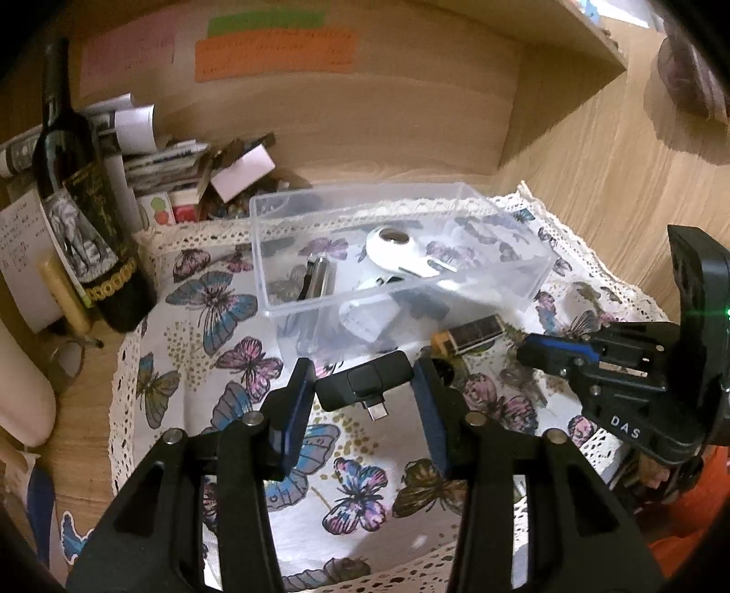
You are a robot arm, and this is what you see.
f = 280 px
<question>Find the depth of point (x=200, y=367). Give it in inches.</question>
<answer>approximately 7.4 inches</answer>
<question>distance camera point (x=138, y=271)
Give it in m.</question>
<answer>approximately 0.204 meters</answer>
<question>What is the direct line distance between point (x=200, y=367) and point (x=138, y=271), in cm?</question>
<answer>approximately 12.1 centimeters</answer>
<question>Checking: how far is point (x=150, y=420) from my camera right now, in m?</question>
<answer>approximately 0.145 meters</answer>
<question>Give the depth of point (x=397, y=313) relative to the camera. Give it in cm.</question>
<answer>approximately 18.9 centimeters</answer>
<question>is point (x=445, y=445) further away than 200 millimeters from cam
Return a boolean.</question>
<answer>false</answer>
